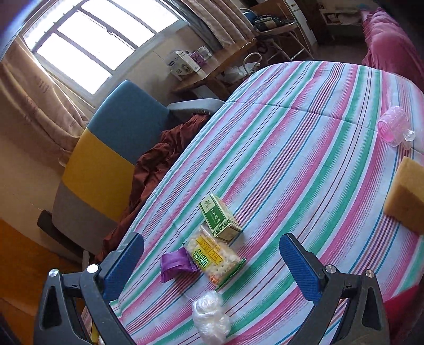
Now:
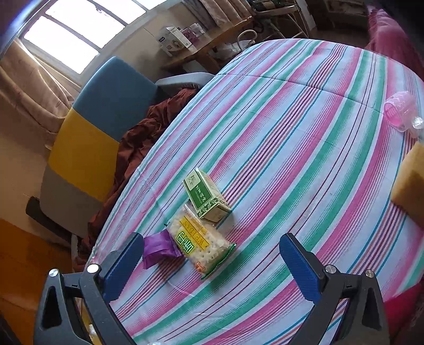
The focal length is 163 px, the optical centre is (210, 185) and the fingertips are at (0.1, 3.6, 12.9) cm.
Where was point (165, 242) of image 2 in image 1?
[182, 258]
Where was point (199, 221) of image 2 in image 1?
[214, 240]
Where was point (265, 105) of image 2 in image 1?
[271, 133]
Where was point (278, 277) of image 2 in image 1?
[283, 286]
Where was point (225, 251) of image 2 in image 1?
[237, 265]
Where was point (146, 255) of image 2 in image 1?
[164, 270]
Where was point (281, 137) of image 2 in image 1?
[285, 163]
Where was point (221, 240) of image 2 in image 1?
[233, 255]
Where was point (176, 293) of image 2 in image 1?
[191, 304]
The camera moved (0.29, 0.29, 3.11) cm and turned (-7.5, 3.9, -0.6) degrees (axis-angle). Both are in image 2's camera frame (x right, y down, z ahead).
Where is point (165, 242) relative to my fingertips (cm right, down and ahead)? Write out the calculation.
In image 1: (182, 258)
Lens distortion: small
Corrected for the turn = (182, 258) rotated by (7.5, -3.9, 0.6) degrees = (171, 234)
Parallax in y = 234 − 242 = -8 px, too small to triangulate
Estimated depth ≈ 22.0 cm
Right of the camera ≈ -6.6 cm
Down from the camera ≈ 8.2 cm
From the fingertips = (right, down, depth) − fingertips = (-6.6, 8.2, 22.0) − (0.1, 3.6, 12.9) = (-6.7, 4.6, 9.1) cm
If I closed now, would that point be between the fingertips? no
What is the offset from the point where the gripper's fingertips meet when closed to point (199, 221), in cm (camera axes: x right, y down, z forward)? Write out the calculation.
In image 1: (214, 240)
Lens distortion: small
Corrected for the turn = (214, 240) rotated by (7.5, -3.9, 0.6) degrees = (202, 217)
Parallax in y = 217 − 221 = -4 px, too small to triangulate
Estimated depth ≈ 20.1 cm
Right of the camera ≈ -1.4 cm
Down from the camera ≈ 4.6 cm
From the fingertips = (right, down, depth) − fingertips = (-1.4, 4.6, 20.1) − (0.1, 3.6, 12.9) = (-1.5, 1.0, 7.2) cm
If I closed now, would that point be between the fingertips? no
